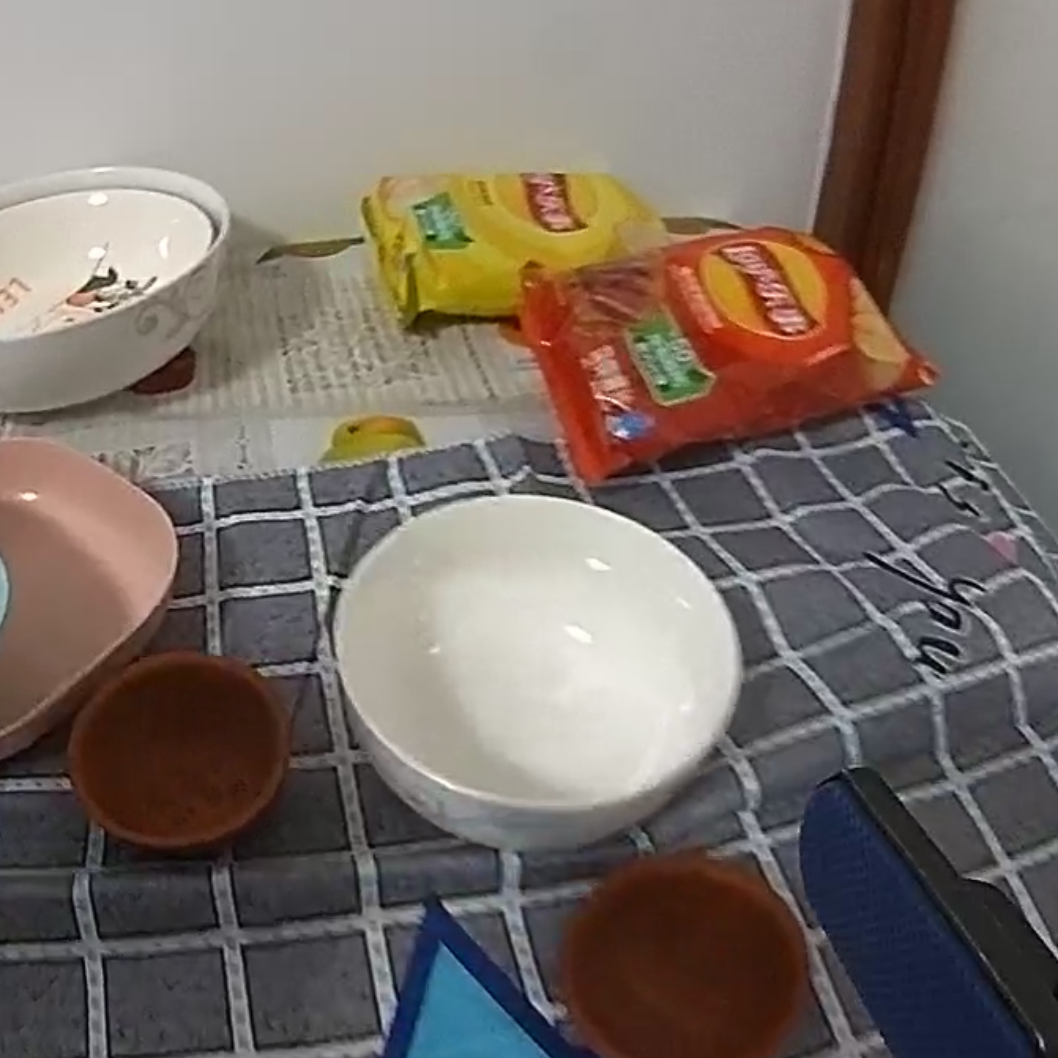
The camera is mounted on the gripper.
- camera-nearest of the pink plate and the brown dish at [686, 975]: the brown dish
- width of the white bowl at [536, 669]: 12 centimetres
